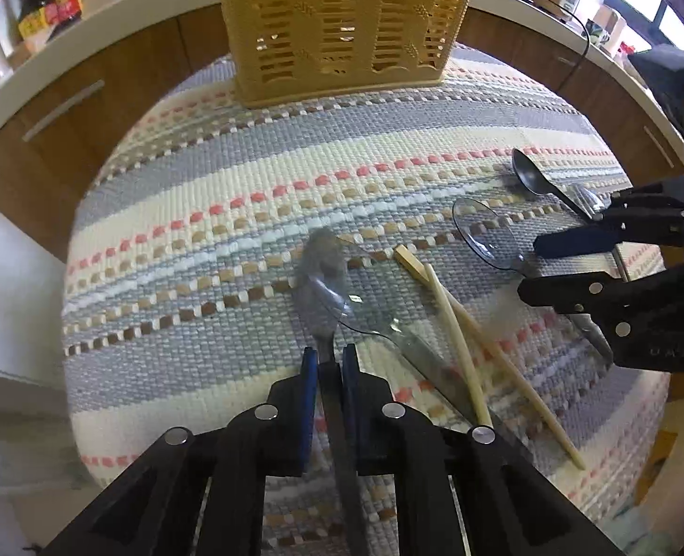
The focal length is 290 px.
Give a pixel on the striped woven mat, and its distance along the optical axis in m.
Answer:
[218,184], 0.159 m

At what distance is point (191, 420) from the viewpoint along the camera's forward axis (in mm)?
113

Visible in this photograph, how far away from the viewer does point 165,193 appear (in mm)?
155

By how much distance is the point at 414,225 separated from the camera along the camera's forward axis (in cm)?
15.7

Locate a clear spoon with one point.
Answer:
(370, 316)

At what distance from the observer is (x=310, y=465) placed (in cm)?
11.0

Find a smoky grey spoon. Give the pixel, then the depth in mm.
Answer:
(320, 273), 142 mm

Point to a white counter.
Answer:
[72,33]

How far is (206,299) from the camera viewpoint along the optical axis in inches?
5.27

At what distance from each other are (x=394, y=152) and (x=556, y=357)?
0.165 m

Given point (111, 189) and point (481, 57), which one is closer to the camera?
point (111, 189)

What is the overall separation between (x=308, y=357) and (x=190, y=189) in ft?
0.414

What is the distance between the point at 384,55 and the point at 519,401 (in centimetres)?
24.9

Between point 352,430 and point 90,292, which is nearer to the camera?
point 352,430

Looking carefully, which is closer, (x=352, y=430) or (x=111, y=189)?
(x=352, y=430)

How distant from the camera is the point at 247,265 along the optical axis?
142mm

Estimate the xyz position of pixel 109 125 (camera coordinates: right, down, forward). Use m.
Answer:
(-0.298, -0.201, 0.246)

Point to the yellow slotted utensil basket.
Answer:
(345,33)

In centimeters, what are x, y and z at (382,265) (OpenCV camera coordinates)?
(2.1, -0.6, 14.7)

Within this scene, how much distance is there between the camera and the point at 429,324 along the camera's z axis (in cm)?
13.8

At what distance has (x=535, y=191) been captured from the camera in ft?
0.568

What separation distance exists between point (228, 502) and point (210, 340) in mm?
94
